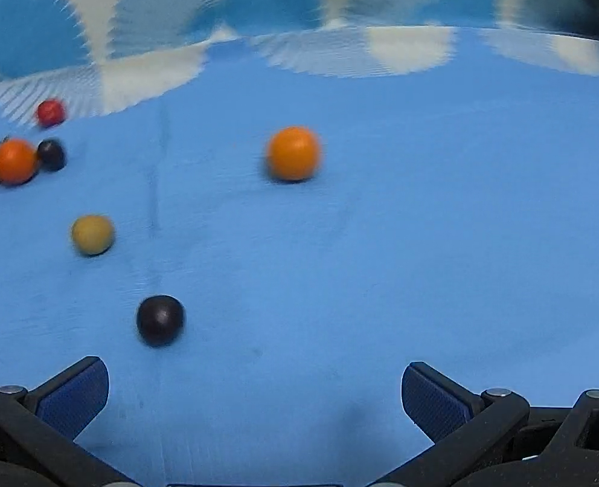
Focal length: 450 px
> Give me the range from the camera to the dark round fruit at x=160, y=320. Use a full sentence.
The distance between the lens and the dark round fruit at x=160, y=320 is 0.205 meters.
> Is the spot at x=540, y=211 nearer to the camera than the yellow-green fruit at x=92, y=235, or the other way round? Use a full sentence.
Weighing the yellow-green fruit at x=92, y=235 against the spot at x=540, y=211 for camera distance, the nearer is the yellow-green fruit at x=92, y=235.
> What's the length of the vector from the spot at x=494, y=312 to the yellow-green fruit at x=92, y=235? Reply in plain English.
Straight-line distance, the spot at x=494, y=312 to the yellow-green fruit at x=92, y=235: 0.239 meters.
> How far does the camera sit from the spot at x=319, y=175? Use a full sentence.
The estimated depth of the spot at x=319, y=175 from the camera is 0.324 meters.
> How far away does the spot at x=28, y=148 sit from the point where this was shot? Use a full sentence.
In camera coordinates, the spot at x=28, y=148 has a depth of 0.311 meters.
